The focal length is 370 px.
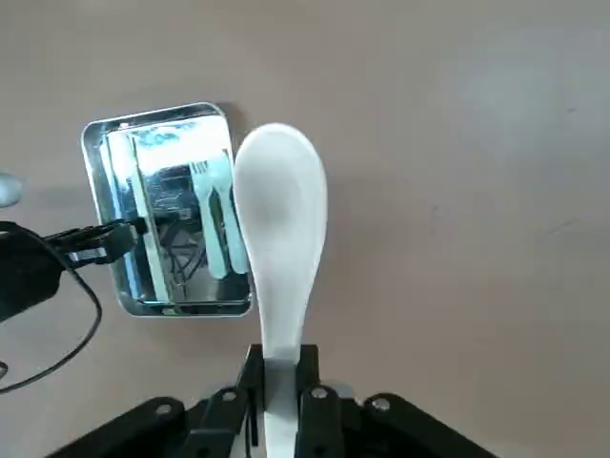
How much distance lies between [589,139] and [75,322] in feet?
2.338

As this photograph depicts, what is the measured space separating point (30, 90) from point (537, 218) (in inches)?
25.68

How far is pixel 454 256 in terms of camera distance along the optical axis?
0.414 metres

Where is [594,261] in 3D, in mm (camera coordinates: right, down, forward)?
(299, 32, 380)

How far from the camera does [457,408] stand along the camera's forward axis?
0.454m

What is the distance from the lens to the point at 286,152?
0.445 ft

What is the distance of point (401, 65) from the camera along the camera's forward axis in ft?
1.254

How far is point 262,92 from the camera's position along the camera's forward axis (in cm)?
42.3

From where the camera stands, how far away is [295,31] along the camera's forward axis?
400mm

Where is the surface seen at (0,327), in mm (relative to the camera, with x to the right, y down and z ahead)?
(-516, 164, 618)

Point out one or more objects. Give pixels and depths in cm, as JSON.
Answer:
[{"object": "white plastic spoon", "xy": [279, 229], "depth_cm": 13.9}]

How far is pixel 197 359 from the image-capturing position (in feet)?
1.749

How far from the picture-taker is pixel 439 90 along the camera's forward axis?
14.91 inches

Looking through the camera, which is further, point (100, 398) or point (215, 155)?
point (100, 398)

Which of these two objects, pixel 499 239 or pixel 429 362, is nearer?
pixel 499 239

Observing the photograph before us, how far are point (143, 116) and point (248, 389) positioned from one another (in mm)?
431

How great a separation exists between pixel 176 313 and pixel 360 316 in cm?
25.4

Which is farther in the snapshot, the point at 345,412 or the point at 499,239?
the point at 499,239
